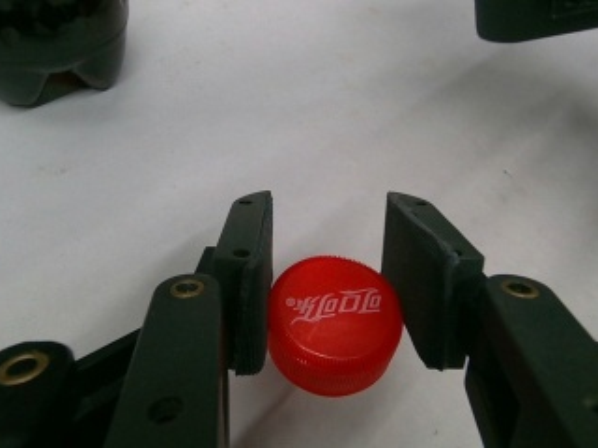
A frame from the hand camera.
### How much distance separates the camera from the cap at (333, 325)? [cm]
8.5 cm

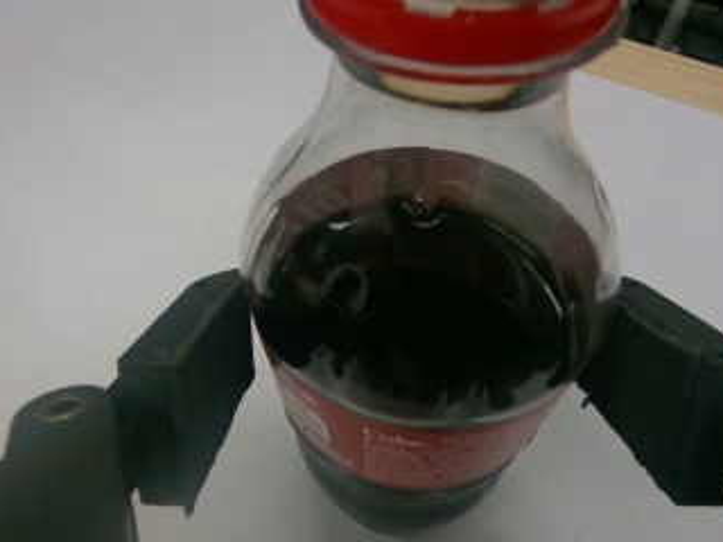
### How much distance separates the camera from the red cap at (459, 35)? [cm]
4.8 cm

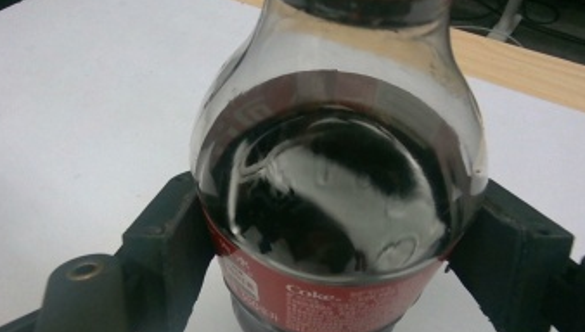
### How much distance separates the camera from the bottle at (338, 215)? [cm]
6.4 cm

